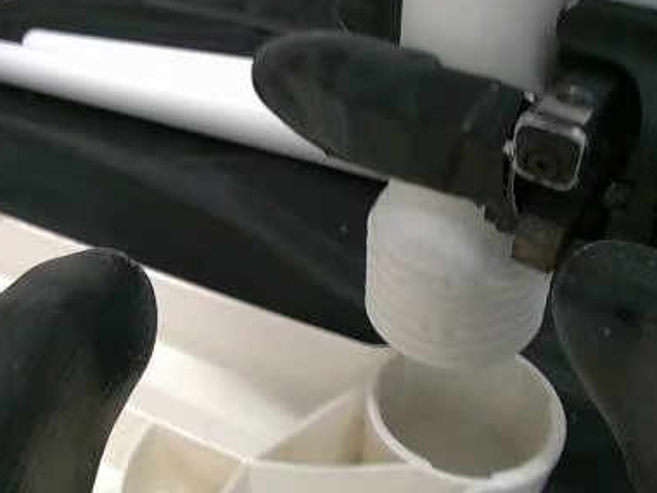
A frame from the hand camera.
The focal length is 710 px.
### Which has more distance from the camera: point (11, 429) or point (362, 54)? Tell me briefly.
Point (362, 54), by depth.

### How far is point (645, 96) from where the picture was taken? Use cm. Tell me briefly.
11.8 centimetres, roughly.

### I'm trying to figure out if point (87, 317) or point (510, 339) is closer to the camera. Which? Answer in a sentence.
Point (87, 317) sits closer.

